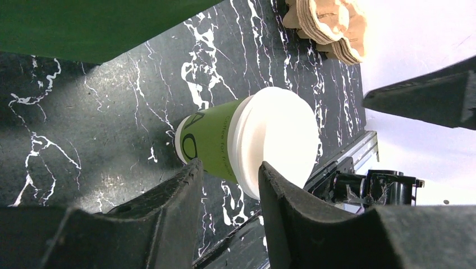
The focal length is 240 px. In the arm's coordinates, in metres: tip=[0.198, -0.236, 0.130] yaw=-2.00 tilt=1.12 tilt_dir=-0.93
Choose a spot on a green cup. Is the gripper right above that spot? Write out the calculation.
Green cup: pixel (216, 143)
Where the gripper would land: (145, 157)
Offset right in the picture: about 0.021 m
Offset up in the picture: about 0.014 m
Picture right, in the arm's axes = (cos(yaw), sin(yaw)) = (cos(-2.00), sin(-2.00)) = (-0.416, -0.909)
Picture up, in the arm's axes = (-sin(yaw), cos(yaw)) = (0.909, -0.416)
Move = offset right * picture right + offset up * picture up = 0.021 * (-0.416, -0.909) + 0.014 * (0.909, -0.416) = (0.004, -0.025) m
New position = tip + move = (0.198, -0.236) + (0.004, -0.025) = (0.202, -0.261) m
Length of the move = sqrt(0.004^2 + (-0.025)^2) = 0.025 m
Lined up (within 0.02 m)? 0.025 >= 0.02, so no
